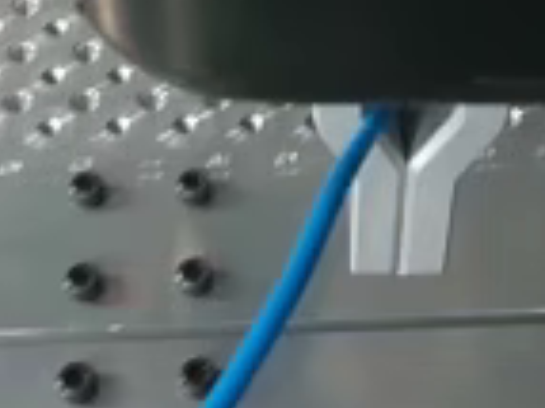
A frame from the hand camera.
please estimate depth for the spot at pixel x=306, y=123
Give it in centimeters. Round it.
=> 35 cm
Distance from the spot at pixel x=306, y=123 to the spot at pixel x=207, y=306? Give it in centimeters. Round it.
=> 7 cm
How far off is the spot at pixel x=261, y=242 from whoever took this picture? Give it in centimeters. Round it.
=> 32 cm
What's the z-distance of the spot at pixel x=272, y=287 from the camera? Give it in centimeters. Round it.
=> 32 cm
How far is the spot at pixel x=108, y=59 from me, looking through this camera? Give it in centimeters. Round it.
=> 36 cm
Tell me the distance from the viewpoint to the spot at pixel x=116, y=162. Give it in centimeters. Round it.
=> 34 cm
Could you estimate how far the spot at pixel x=207, y=306 is from the camera? Give it in centimeters. Round it.
=> 31 cm
